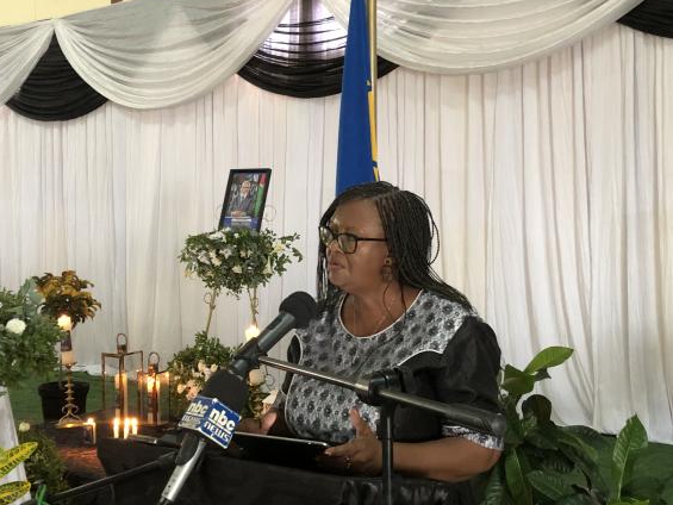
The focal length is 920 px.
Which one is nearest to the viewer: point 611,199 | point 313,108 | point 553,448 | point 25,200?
point 553,448

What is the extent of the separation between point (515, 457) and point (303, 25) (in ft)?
15.1

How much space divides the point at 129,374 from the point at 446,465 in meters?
6.61

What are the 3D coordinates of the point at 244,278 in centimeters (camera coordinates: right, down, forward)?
(-54, 15, 544)

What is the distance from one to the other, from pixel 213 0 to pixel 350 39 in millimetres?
2774

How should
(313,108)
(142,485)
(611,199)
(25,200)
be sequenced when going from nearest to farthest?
1. (142,485)
2. (611,199)
3. (313,108)
4. (25,200)

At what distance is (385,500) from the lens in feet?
4.89

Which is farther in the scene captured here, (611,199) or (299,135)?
(299,135)

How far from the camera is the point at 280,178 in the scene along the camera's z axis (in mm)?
7334

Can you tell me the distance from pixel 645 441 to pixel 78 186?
6.95 meters

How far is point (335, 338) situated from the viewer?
92.2 inches

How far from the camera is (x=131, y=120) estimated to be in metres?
8.33

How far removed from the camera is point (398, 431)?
2.06m

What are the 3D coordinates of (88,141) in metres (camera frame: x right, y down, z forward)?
(-2.35, -1.06, 8.70)

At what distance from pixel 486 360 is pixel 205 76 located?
18.8 ft

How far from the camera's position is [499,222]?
610cm

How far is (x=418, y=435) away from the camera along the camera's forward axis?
6.77 ft

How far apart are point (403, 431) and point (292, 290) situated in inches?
210

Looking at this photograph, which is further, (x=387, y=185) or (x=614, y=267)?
(x=614, y=267)

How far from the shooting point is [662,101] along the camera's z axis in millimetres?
5501

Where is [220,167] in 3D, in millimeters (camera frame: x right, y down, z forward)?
(-974, -718, 7740)

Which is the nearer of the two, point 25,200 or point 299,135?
point 299,135

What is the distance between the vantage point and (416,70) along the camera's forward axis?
6410 millimetres
